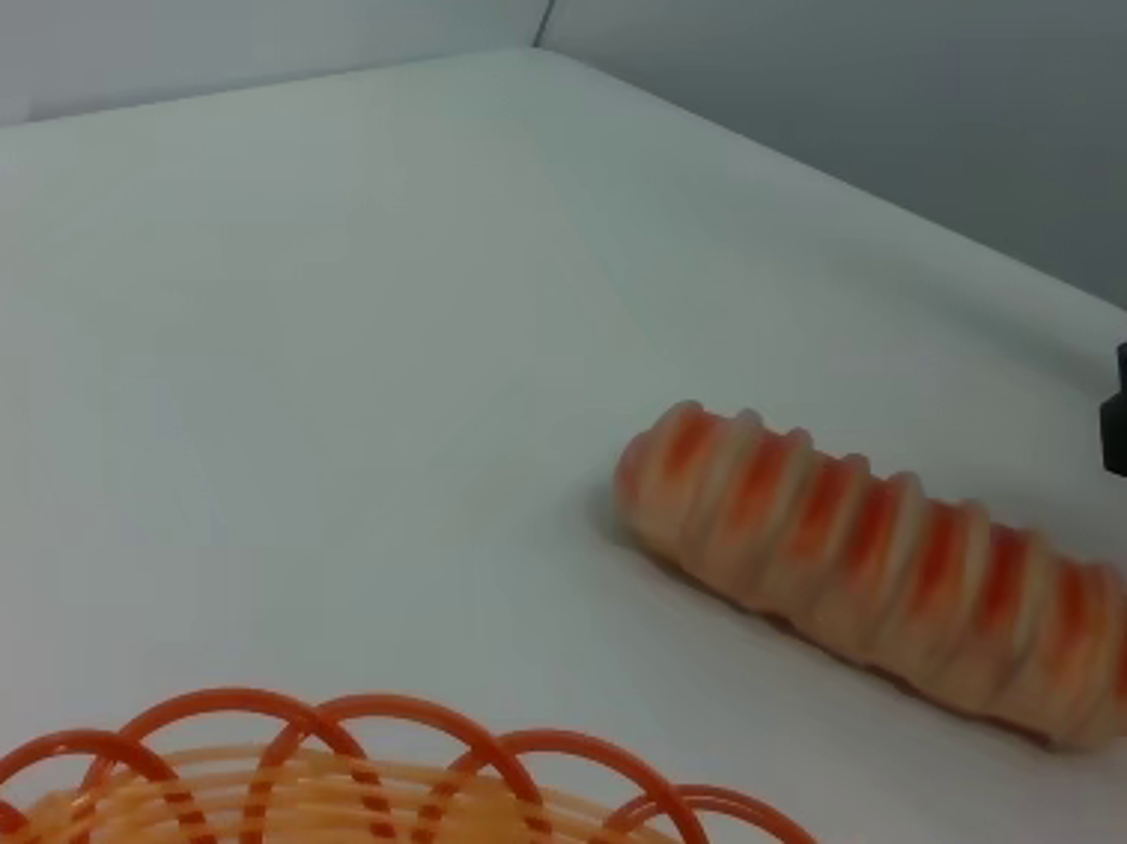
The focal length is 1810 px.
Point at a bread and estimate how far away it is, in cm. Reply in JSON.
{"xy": [958, 603], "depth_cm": 43.3}
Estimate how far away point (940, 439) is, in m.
0.602
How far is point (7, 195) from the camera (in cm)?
55.6
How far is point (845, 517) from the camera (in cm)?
44.6
